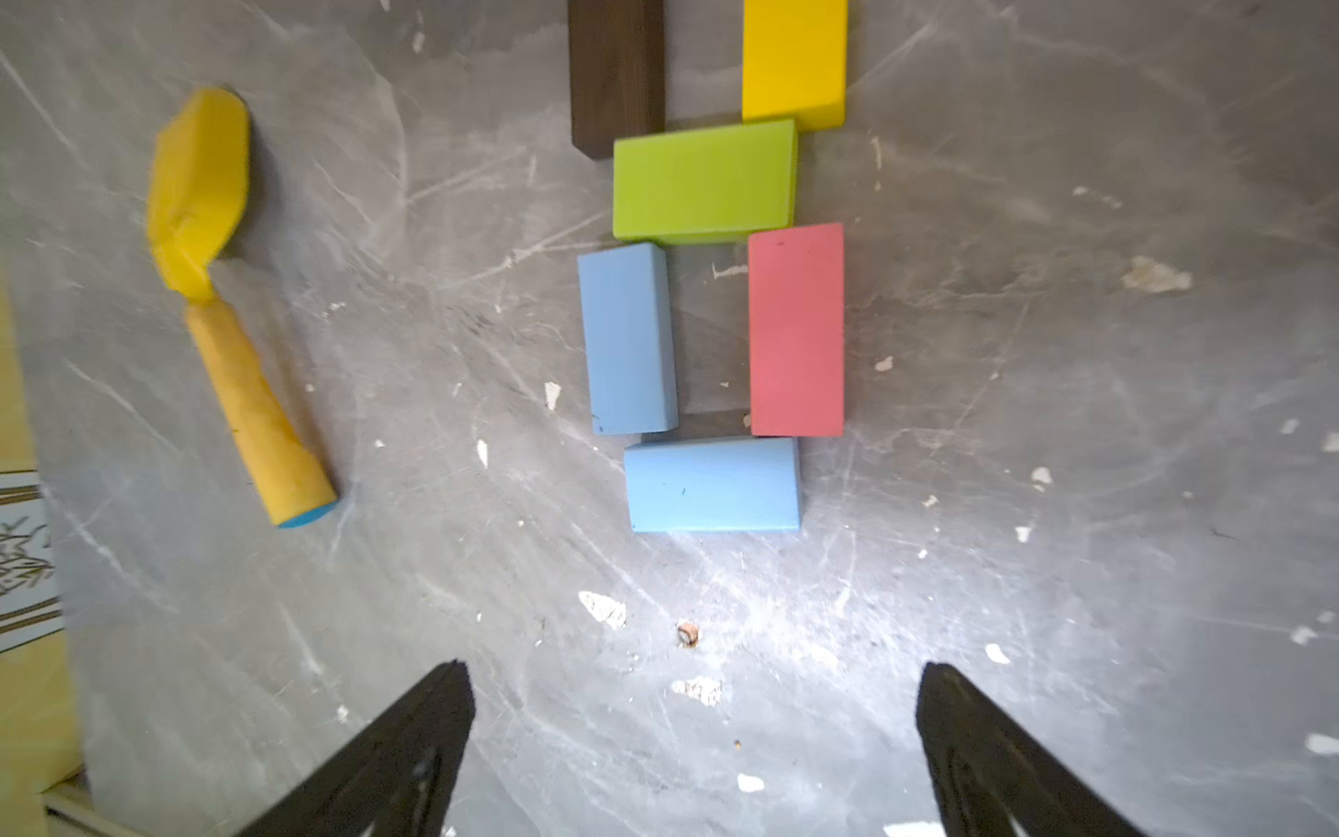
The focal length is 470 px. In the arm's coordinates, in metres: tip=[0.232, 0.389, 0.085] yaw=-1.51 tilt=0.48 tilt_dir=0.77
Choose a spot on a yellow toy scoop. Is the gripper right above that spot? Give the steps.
Yellow toy scoop: pixel (197, 190)
Spot straight below the gripper: (756, 549)
Gap right in the image: about -0.237 m
Gap up in the image: about 0.129 m
Image right, in the arm's axes = (cos(yaw), sin(yaw)) = (cos(-1.51), sin(-1.51)) = (0.061, -0.998)
Image up, in the arm's axes = (-sin(yaw), cos(yaw)) = (0.998, 0.061)
Move = gap right * image right + gap up * image up = -0.237 * (0.061, -0.998) + 0.129 * (0.998, 0.061) = (0.114, 0.244) m
New position = tip + move = (0.232, 0.389) + (0.114, 0.244) = (0.346, 0.633) m
Distance to move = sqrt(0.114^2 + 0.244^2) = 0.269 m
Lined up (within 0.02 m)? 0.269 >= 0.02, so no
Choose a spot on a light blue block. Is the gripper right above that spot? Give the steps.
Light blue block: pixel (708, 483)
Spot straight below the gripper: (756, 549)
Gap right in the image: about -0.015 m
Gap up in the image: about 0.025 m
Image right, in the arm's axes = (cos(yaw), sin(yaw)) = (cos(-1.51), sin(-1.51)) = (0.061, -0.998)
Image up, in the arm's axes = (-sin(yaw), cos(yaw)) = (0.998, 0.061)
Move = gap right * image right + gap up * image up = -0.015 * (0.061, -0.998) + 0.025 * (0.998, 0.061) = (0.024, 0.016) m
New position = tip + move = (0.232, 0.389) + (0.024, 0.016) = (0.256, 0.405) m
Distance to move = sqrt(0.024^2 + 0.016^2) = 0.029 m
Lined up (within 0.02 m)? 0.029 >= 0.02, so no
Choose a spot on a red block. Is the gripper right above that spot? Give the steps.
Red block: pixel (797, 266)
Spot straight below the gripper: (756, 549)
Gap right in the image: about 0.012 m
Gap up in the image: about 0.089 m
Image right, in the arm's axes = (cos(yaw), sin(yaw)) = (cos(-1.51), sin(-1.51)) = (0.061, -0.998)
Image up, in the arm's axes = (-sin(yaw), cos(yaw)) = (0.998, 0.061)
Move = gap right * image right + gap up * image up = 0.012 * (0.061, -0.998) + 0.089 * (0.998, 0.061) = (0.090, -0.007) m
New position = tip + move = (0.232, 0.389) + (0.090, -0.007) = (0.322, 0.382) m
Distance to move = sqrt(0.090^2 + (-0.007)^2) = 0.090 m
Lined up (within 0.02 m)? 0.090 >= 0.02, so no
